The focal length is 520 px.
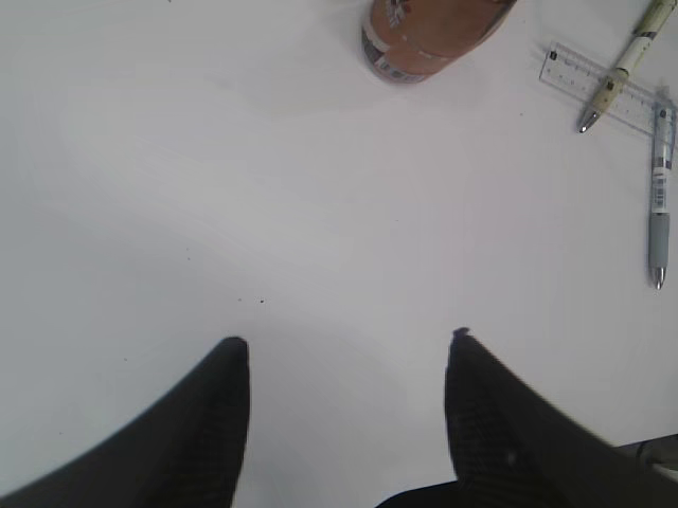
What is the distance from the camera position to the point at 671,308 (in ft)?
1.279

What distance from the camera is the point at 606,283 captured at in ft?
1.225

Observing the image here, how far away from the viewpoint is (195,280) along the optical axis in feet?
0.963

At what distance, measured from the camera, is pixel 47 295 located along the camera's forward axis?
0.895 feet

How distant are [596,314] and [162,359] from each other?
11.49 inches

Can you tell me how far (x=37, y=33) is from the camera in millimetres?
270

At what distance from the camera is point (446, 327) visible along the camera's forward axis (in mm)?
338

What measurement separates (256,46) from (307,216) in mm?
102

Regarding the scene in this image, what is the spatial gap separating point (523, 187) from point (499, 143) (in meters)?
0.035

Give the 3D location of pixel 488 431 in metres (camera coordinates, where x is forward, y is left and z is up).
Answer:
(0.091, -0.026, -0.034)

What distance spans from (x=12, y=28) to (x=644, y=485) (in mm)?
317

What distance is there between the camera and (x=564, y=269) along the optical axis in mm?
363

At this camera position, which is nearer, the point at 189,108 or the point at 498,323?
the point at 189,108

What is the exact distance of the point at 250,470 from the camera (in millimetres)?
304

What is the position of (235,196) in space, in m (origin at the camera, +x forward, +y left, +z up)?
(0.299, 0.059, 0.023)

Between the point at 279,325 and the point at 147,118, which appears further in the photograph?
the point at 279,325

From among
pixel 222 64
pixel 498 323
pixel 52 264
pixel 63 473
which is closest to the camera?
pixel 63 473
